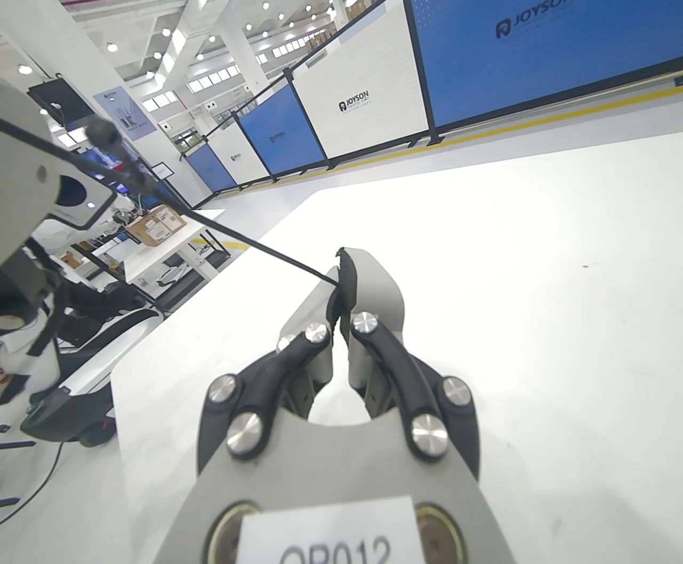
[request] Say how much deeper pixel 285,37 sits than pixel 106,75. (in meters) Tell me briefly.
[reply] Pixel 285,37 is 1.12 meters farther back.
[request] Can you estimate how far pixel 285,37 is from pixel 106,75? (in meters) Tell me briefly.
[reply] approx 3.23 meters
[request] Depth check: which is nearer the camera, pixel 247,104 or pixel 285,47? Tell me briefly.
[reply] Pixel 247,104 sits closer.
